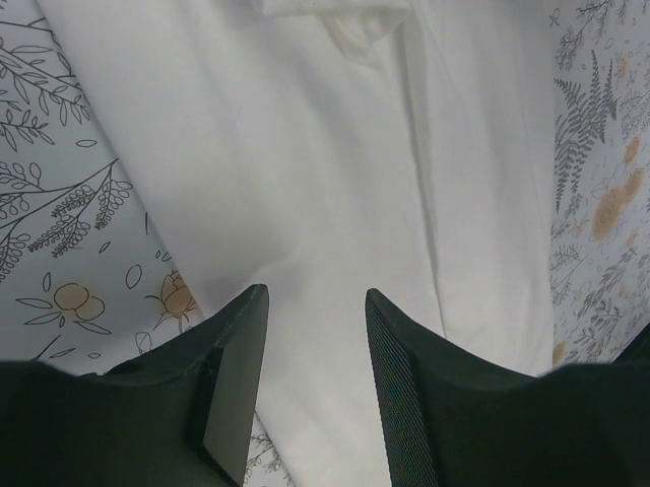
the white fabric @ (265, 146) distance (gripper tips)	0.062 m
